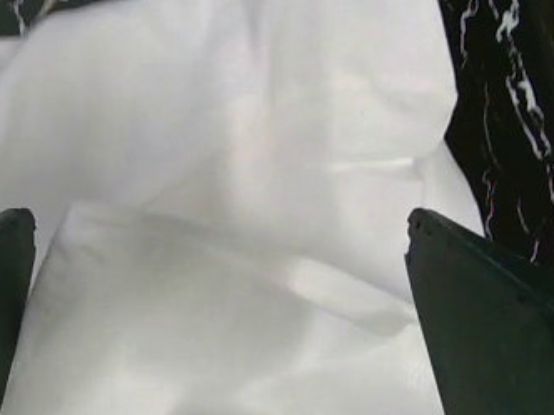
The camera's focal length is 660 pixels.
Give me the range from the camera to the point at (120, 404).
(A) 19.1 cm
(B) 27.2 cm
(A)
How far is the point at (256, 169) from where the picture was taken?
(A) 2.9 cm
(B) 23.0 cm
(C) 5.7 cm
(D) 11.5 cm
(B)
Looking at this photo, is the point at (418, 355) or the point at (27, 49) farther from where the picture was taken?
(A) the point at (27, 49)
(B) the point at (418, 355)
(B)
The point at (7, 112) and the point at (354, 207): which is further from the camera?
(A) the point at (7, 112)
(B) the point at (354, 207)
(B)
distance from camera to the point at (534, 80)?
(A) 16.9 cm
(B) 34.5 cm
(C) 24.1 cm
(D) 49.3 cm
(B)
